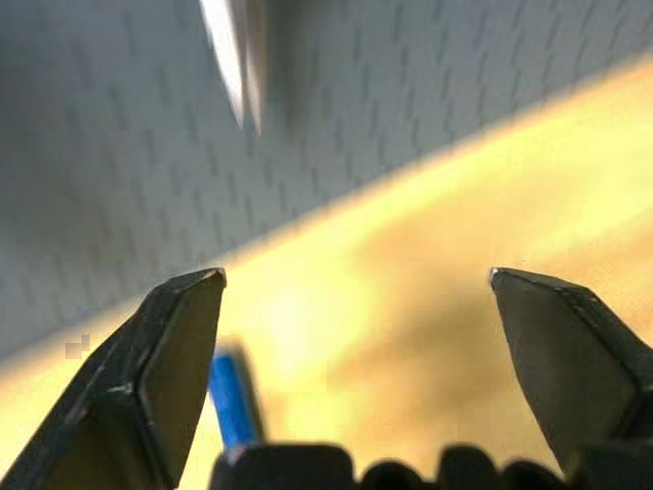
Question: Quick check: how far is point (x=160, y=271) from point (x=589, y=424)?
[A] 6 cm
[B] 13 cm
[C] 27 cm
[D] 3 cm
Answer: [C] 27 cm

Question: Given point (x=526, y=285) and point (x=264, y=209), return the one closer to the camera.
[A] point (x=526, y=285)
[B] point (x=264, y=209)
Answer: [A] point (x=526, y=285)

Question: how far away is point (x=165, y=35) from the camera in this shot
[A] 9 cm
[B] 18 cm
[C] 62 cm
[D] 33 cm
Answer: [B] 18 cm

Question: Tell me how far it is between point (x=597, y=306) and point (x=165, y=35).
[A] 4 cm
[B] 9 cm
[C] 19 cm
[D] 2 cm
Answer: [C] 19 cm

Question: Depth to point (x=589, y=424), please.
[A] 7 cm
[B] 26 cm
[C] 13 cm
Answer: [A] 7 cm

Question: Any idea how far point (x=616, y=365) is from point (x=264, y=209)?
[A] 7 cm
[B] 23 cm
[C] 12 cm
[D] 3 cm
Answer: [B] 23 cm

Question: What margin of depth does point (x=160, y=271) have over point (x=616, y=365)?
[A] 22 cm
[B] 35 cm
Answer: [A] 22 cm

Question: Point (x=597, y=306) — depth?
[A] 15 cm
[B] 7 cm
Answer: [B] 7 cm

